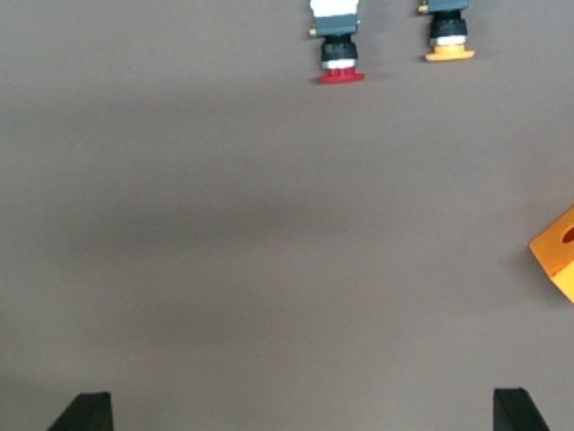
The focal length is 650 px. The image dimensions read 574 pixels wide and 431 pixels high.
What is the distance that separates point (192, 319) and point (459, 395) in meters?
0.26

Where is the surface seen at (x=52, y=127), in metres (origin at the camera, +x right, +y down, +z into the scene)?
(-0.200, -0.076, 0.568)

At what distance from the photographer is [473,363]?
59.3 cm

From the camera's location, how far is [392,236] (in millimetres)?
563

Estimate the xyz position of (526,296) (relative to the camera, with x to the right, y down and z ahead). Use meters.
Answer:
(0.214, 0.072, 0.566)

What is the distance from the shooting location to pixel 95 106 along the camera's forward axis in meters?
0.56

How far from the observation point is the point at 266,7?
1.682ft

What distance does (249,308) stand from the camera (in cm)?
60.2

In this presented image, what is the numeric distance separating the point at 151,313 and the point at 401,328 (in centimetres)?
23.0

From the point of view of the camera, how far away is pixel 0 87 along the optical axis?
56.2cm

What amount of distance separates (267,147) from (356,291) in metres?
0.15

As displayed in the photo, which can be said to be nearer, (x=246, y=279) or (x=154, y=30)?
(x=154, y=30)

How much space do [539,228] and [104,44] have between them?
15.73 inches

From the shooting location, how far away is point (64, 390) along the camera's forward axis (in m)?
0.65

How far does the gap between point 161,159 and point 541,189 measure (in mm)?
327

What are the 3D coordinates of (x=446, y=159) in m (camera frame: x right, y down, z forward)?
(0.135, -0.047, 0.535)

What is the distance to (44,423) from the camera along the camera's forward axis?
0.67 metres

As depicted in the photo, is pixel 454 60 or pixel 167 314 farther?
pixel 167 314

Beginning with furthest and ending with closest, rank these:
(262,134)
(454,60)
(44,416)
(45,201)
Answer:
(44,416), (45,201), (262,134), (454,60)

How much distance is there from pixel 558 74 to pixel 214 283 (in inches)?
13.69

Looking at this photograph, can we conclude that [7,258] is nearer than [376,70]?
No

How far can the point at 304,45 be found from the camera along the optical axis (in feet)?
1.70

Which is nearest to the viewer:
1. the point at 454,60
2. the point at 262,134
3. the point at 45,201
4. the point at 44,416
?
the point at 454,60
